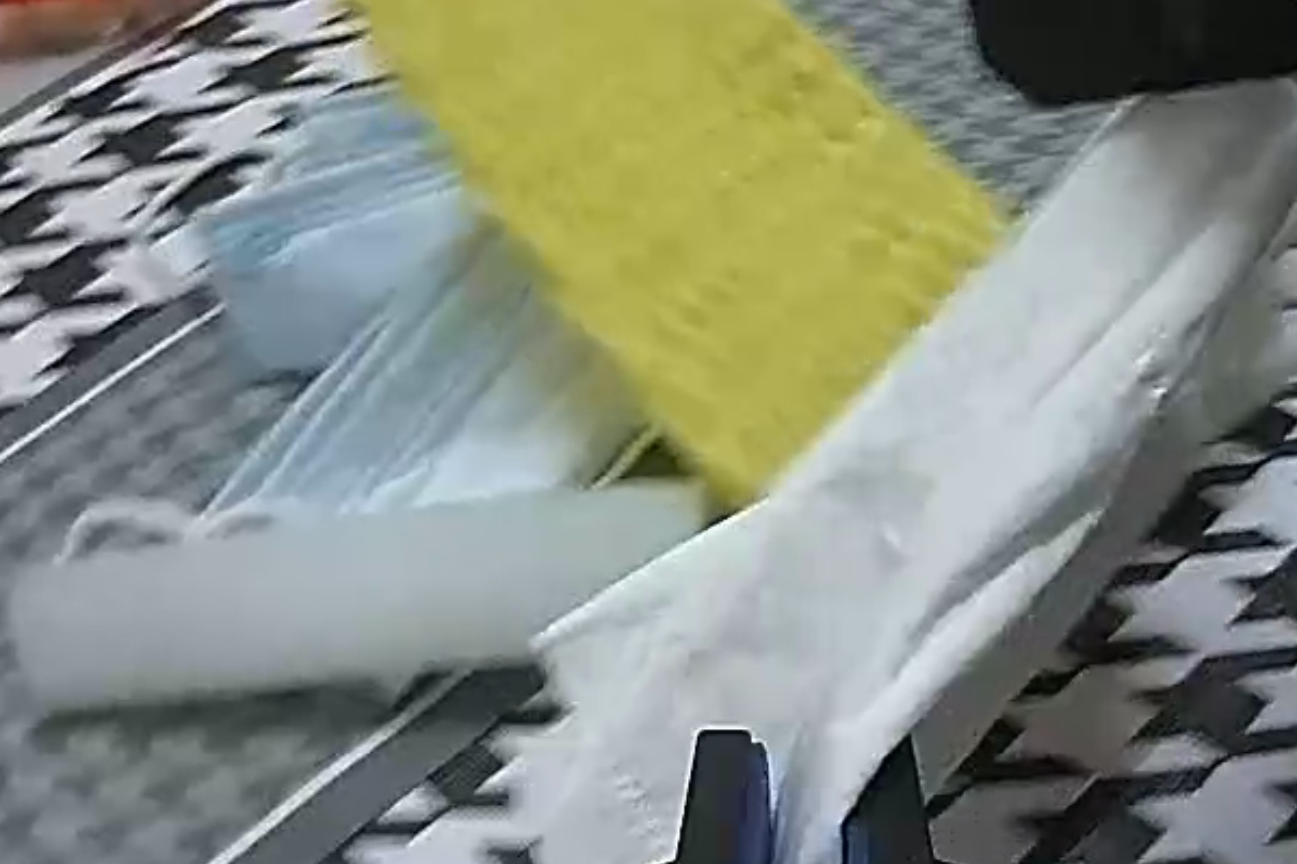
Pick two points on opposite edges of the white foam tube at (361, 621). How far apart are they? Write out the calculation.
True span ≈ 2.3 cm
Endpoints: (351, 515), (367, 681)
Span in the image = √((367 − 351)² + (681 − 515)²) = 167 px
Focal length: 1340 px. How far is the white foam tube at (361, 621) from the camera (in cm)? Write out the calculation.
Depth = focal length × true span / span in the image = 1340 × 2.3 / 167 = 18.5 cm
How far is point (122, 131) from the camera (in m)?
0.293
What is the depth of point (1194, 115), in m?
0.137
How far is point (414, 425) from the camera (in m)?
0.191
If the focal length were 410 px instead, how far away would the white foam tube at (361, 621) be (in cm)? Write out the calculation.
Depth = focal length × true span / span in the image = 410 × 2.3 / 167 = 5.6 cm
